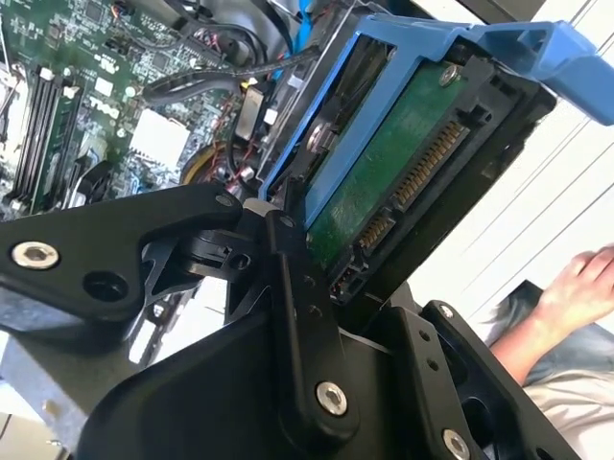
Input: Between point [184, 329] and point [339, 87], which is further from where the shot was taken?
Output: Point [184, 329], I'd say.
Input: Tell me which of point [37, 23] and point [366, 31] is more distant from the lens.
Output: Point [37, 23] is further.
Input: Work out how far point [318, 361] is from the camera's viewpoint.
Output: It's about 72 mm away.
